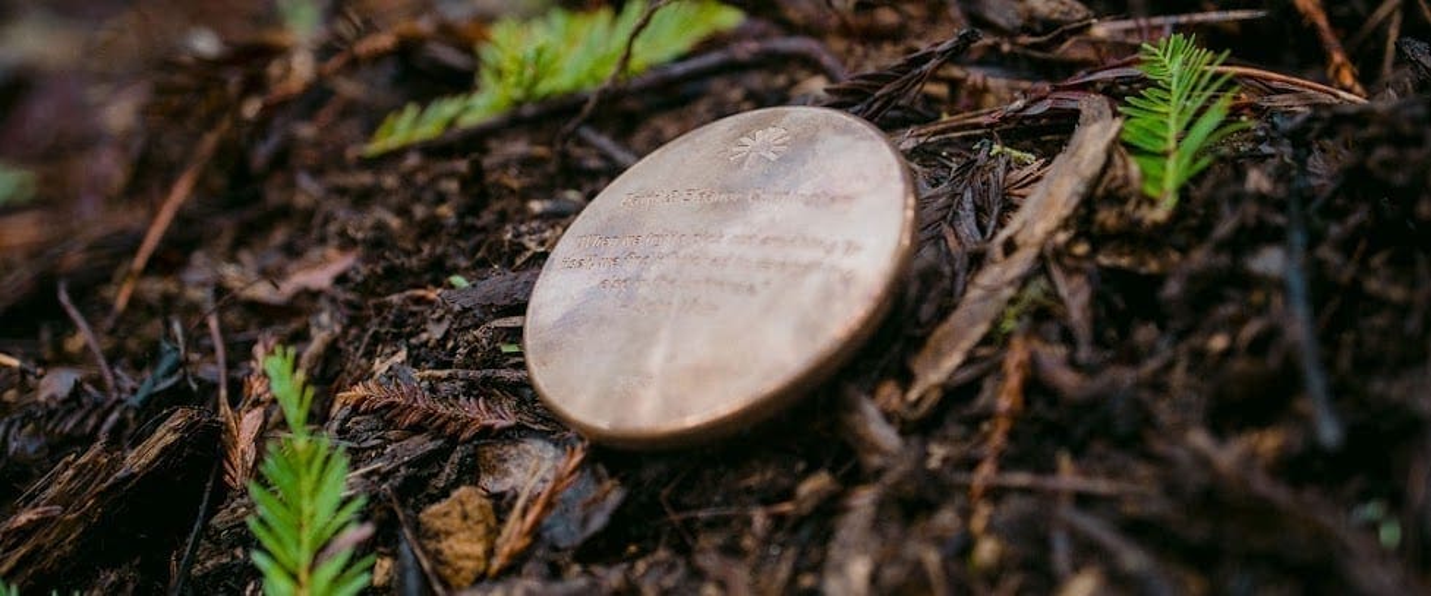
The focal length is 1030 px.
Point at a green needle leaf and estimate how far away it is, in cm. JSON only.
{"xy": [1176, 114], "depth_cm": 17.8}
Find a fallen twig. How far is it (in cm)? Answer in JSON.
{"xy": [1023, 249], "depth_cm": 17.4}
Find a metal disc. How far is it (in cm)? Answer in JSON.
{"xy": [721, 277], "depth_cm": 17.9}
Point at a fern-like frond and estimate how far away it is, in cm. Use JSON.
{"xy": [429, 410], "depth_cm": 20.0}
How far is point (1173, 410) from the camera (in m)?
0.152
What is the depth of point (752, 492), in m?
0.173
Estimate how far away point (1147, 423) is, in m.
0.152
